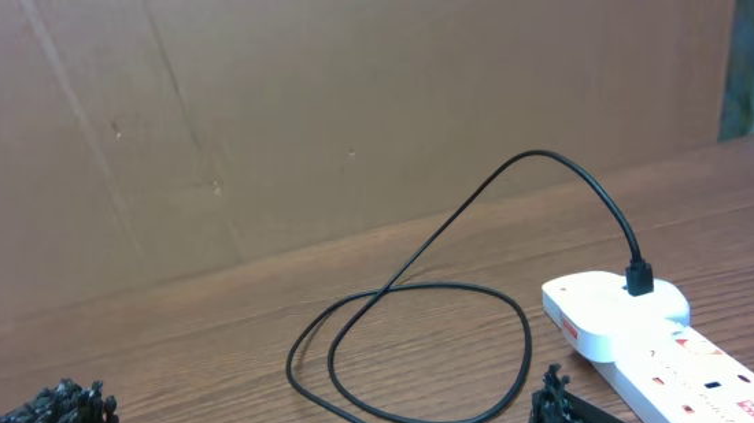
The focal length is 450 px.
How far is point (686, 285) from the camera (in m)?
0.360
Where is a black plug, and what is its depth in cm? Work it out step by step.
Pixel: (640, 275)
Endpoints: (639, 260), (639, 295)
Size in the image = 295 − 260 = 35 px
Physical size ≈ 2.5 cm
Depth = focal length × physical size / size in the image = 450 × 2.5 / 35 = 32.1 cm
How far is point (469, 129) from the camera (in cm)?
57.9
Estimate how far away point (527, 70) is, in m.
0.548
